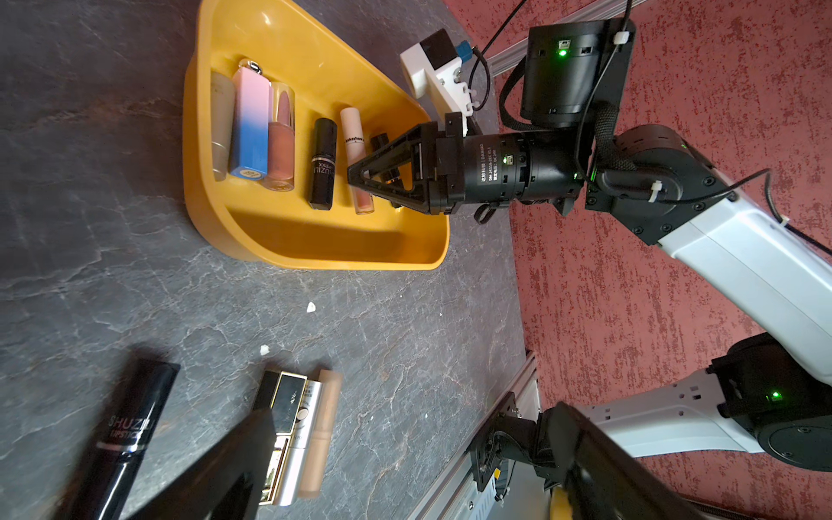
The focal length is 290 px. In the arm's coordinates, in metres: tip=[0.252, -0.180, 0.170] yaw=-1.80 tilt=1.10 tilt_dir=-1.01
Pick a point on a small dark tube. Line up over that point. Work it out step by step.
Small dark tube: at (119, 450)
Where the gripper would land: (207, 376)
Offset right in the picture ≈ -0.039 m
Offset up in the picture ≈ -0.028 m
Picture right, in the arm's axes = (cos(yaw), sin(yaw)) = (cos(-1.80), sin(-1.80)) = (-0.227, -0.974)
Picture up, in the arm's axes = (-sin(yaw), cos(yaw)) = (0.974, -0.227)
Move = offset right × picture right + offset up × picture up = -0.039 × (-0.227, -0.974) + (-0.028) × (0.974, -0.227) = (-0.018, 0.044) m
New position = tip + move = (0.252, -0.180) + (-0.018, 0.044) = (0.234, -0.136) m
Distance to move = √((-0.018)² + 0.044²) = 0.048 m
Lined up before moving (within 0.02 m)? 0.048 ≥ 0.02, so no
